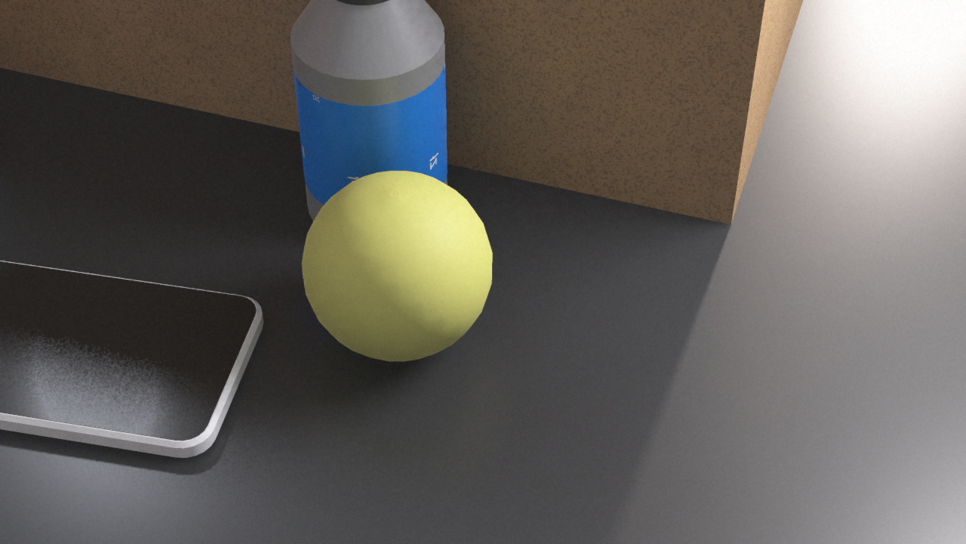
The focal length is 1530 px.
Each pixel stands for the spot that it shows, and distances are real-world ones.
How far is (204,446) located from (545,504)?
0.116 meters

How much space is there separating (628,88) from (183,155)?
0.620ft

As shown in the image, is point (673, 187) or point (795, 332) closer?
point (795, 332)

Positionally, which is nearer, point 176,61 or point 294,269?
point 294,269

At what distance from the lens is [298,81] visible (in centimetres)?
55.8

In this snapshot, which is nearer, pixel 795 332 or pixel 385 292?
pixel 385 292

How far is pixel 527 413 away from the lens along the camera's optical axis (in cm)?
53.2

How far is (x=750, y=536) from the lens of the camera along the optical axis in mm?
495

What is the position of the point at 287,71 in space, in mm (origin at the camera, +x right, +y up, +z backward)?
(-79, 82, -625)

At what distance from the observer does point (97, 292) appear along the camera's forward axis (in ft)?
1.849

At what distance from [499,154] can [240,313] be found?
0.129m

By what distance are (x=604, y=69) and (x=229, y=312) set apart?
165 mm

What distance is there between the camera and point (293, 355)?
0.552m

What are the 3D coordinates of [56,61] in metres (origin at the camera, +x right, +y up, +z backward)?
(-0.185, 0.091, -0.664)

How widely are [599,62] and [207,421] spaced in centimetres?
19.5

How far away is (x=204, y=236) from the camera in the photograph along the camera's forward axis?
0.598 m

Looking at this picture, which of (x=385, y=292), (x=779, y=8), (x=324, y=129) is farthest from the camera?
(x=779, y=8)

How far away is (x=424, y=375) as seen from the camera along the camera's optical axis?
1.788 ft

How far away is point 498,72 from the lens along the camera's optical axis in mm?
590

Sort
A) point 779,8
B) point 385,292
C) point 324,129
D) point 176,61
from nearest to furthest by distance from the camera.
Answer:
point 385,292
point 324,129
point 779,8
point 176,61

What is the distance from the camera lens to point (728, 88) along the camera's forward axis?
0.561 meters

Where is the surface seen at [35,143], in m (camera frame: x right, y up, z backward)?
(-0.187, 0.054, -0.640)

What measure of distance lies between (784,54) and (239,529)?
332mm
